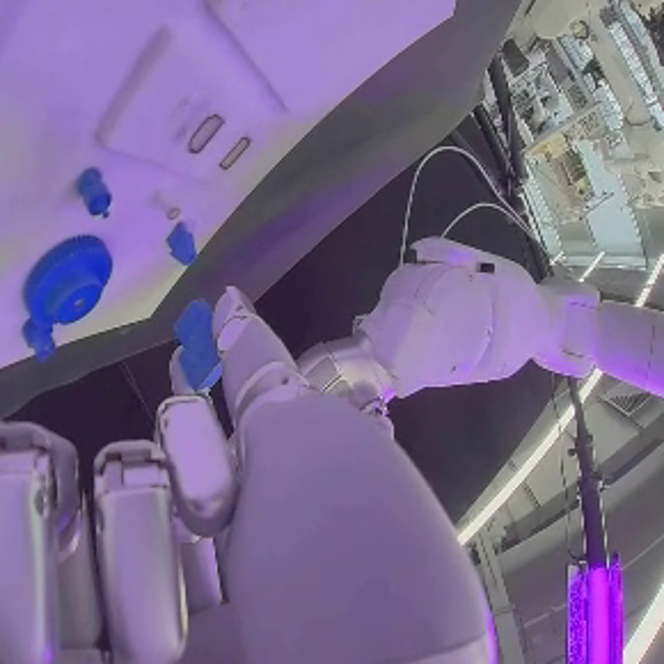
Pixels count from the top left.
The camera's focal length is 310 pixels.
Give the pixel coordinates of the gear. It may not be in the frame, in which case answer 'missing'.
(67,280)
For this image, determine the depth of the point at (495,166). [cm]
~69 centimetres
